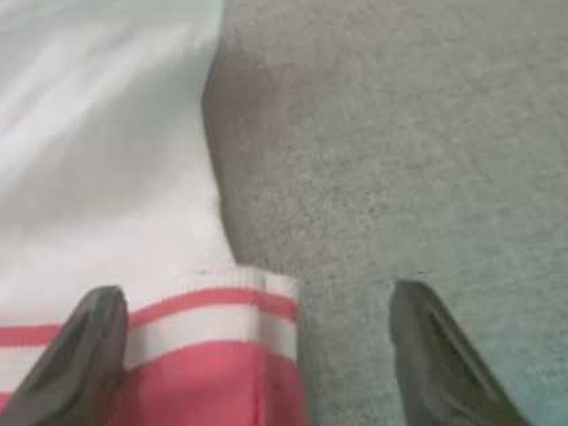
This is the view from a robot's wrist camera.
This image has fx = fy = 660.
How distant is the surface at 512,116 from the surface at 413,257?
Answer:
4.4 cm
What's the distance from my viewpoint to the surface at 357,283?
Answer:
12.5 cm
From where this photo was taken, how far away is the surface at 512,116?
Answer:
14.7 cm
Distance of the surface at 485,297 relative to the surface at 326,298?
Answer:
2.8 cm
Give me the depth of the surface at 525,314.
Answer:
11.3 cm
